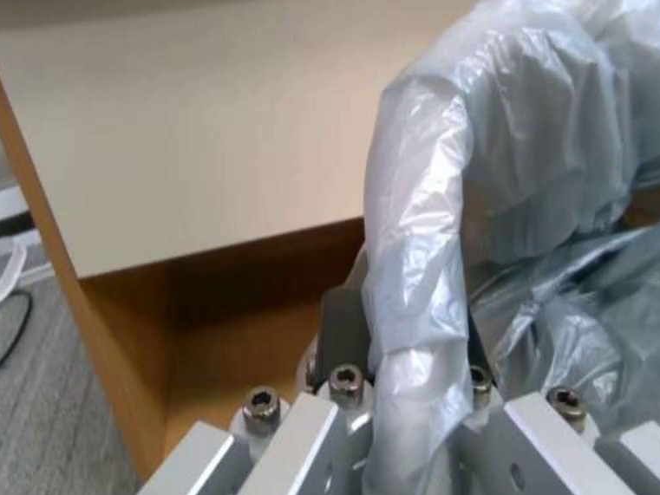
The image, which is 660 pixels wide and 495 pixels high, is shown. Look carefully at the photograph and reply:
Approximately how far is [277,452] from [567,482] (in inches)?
2.00

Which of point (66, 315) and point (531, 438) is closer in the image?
point (531, 438)

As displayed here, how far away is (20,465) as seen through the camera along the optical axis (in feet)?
1.798

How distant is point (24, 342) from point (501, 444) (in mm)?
827

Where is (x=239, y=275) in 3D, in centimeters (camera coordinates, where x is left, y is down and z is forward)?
(13.9, 3.2, 66.0)

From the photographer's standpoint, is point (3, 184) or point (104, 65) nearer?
point (104, 65)

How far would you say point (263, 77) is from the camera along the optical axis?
0.930ft

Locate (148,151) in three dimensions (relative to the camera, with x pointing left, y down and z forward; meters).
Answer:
(0.121, -0.048, 0.289)

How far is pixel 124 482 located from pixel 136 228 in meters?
0.329

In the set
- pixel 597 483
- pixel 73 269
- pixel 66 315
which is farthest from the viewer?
pixel 66 315

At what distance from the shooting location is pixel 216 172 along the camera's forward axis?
0.997 ft

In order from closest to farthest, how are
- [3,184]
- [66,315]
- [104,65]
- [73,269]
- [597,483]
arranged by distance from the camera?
[597,483]
[104,65]
[73,269]
[66,315]
[3,184]

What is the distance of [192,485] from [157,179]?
0.250 meters

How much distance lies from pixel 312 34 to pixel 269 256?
1.432 feet

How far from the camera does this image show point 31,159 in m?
0.279

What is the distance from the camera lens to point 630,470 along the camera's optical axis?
0.075m

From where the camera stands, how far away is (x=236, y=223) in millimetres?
323

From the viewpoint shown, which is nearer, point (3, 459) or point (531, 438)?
point (531, 438)

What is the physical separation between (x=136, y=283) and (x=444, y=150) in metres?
0.416

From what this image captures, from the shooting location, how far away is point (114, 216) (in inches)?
11.93

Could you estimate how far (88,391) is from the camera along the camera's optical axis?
2.053ft

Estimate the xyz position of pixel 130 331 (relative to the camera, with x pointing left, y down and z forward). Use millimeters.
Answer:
(192, 61, 412)

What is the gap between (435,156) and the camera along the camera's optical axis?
4.28 inches
